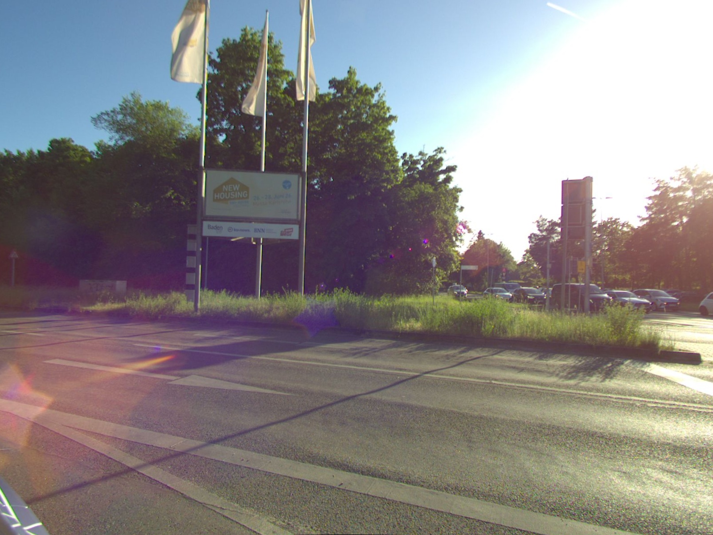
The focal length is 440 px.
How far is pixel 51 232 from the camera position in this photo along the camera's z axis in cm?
3893

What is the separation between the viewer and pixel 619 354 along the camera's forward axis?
8.55 meters

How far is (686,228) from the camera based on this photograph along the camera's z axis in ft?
222

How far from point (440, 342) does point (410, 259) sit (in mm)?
22502

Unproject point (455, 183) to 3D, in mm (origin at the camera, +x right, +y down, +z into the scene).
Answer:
(9167, -7572, 41352)

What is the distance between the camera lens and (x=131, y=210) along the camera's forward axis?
3448 cm

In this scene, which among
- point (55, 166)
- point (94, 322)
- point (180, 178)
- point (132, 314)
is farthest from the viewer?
point (55, 166)

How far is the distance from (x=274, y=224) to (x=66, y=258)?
1339 inches

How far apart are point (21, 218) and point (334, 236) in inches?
1207

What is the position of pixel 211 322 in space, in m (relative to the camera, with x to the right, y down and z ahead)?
(-4.12, 1.52, 12.60)

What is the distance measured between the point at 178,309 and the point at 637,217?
85.3 metres

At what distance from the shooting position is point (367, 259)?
33093 mm

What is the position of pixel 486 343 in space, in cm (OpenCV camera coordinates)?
(277, 157, 952)

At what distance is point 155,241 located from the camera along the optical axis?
37.0 meters

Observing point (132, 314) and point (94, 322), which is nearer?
point (94, 322)

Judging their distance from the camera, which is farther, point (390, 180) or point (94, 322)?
point (390, 180)

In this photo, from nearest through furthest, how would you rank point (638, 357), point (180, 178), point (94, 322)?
point (638, 357) < point (94, 322) < point (180, 178)

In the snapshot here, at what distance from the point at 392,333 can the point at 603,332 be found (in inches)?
173

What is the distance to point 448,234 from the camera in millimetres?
34994

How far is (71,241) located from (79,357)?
127 ft

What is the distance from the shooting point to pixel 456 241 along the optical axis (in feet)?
117

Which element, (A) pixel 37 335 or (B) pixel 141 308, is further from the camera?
(B) pixel 141 308

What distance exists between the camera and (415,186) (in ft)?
131
